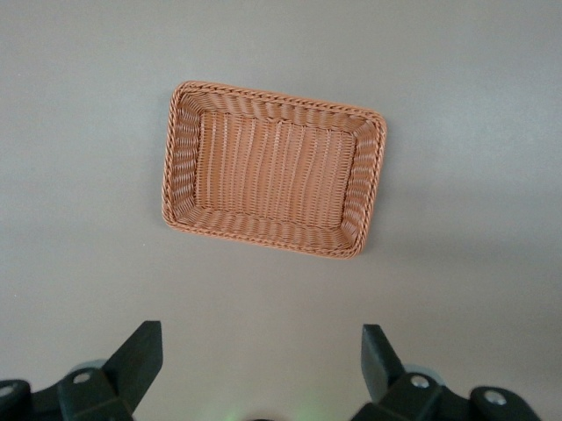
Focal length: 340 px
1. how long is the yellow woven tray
Approximately 34.5 cm.
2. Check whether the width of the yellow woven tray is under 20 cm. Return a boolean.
False
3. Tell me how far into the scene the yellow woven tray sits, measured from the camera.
Approximately 60.4 cm.
